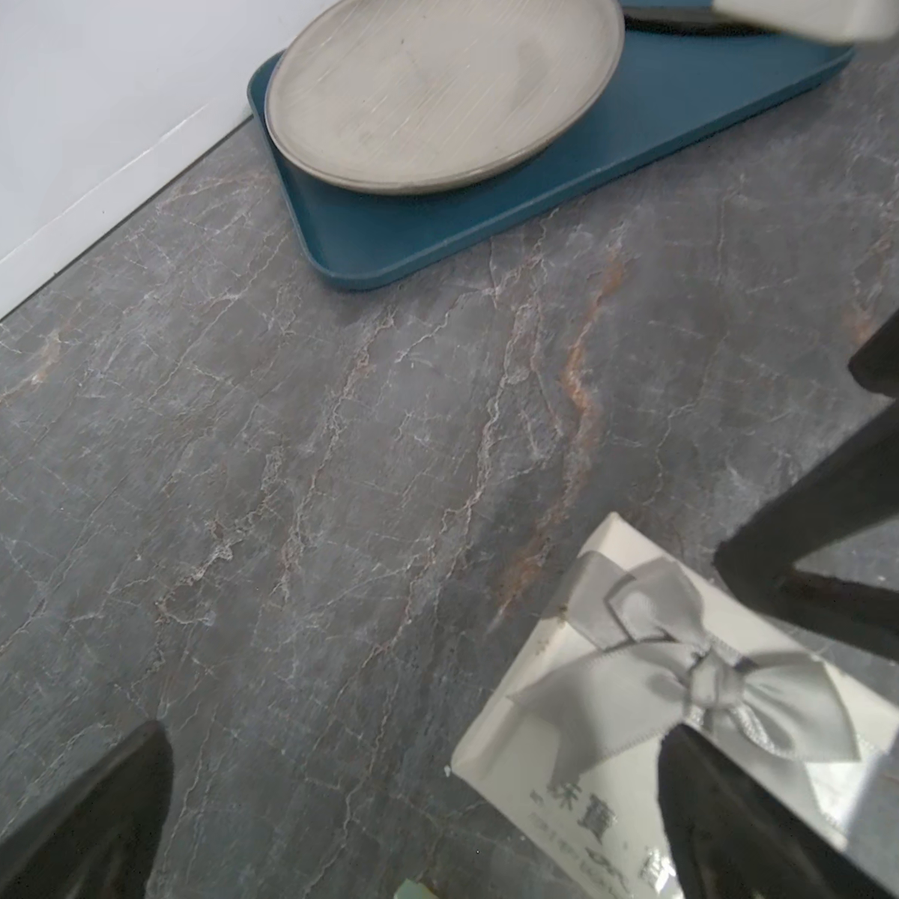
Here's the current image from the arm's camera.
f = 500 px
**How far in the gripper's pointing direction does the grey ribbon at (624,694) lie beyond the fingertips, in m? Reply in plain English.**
The approach depth from the fingertips to the grey ribbon at (624,694) is about 0.018 m.

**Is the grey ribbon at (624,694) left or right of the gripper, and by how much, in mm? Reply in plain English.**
The TCP must translate sideways to align with the grey ribbon at (624,694), by 48 mm right.

